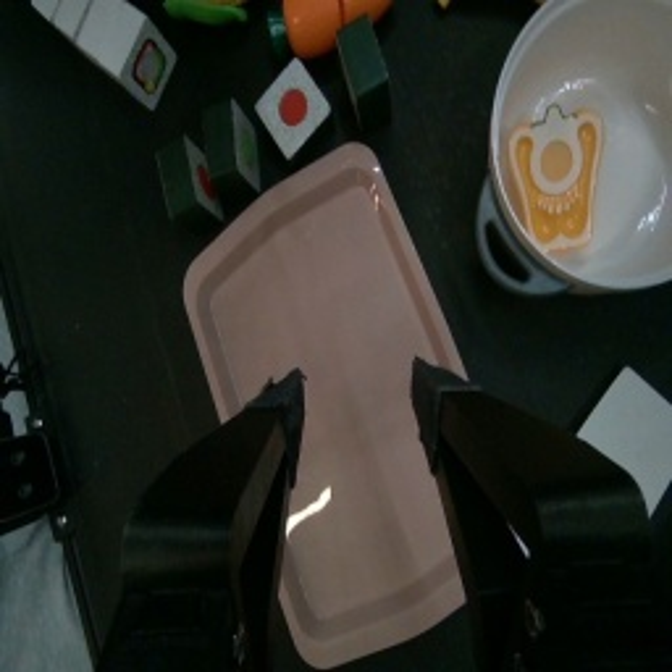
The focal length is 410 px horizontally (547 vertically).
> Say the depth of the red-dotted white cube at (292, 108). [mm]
263 mm
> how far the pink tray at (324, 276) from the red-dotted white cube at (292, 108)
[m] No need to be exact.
0.08 m
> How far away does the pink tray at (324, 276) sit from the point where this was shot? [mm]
275 mm
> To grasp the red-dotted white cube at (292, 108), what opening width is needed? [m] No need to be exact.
0.04 m
